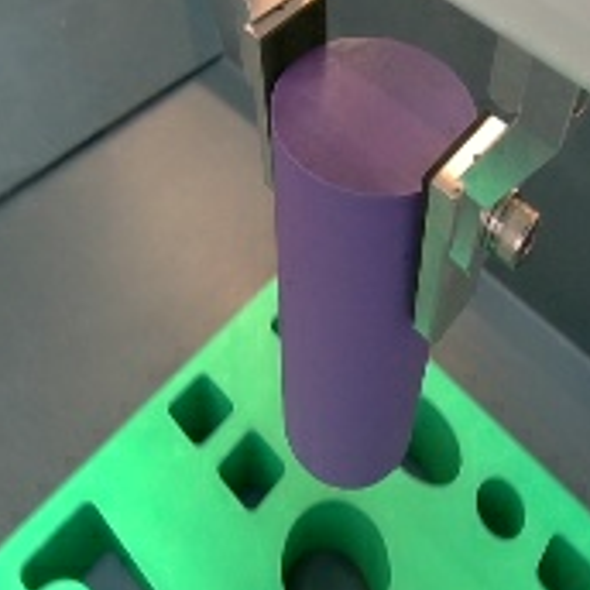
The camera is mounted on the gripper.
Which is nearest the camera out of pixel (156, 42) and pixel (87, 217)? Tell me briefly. Pixel (87, 217), by the look of it.
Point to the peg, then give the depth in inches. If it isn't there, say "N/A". (365, 269), 5.1 in
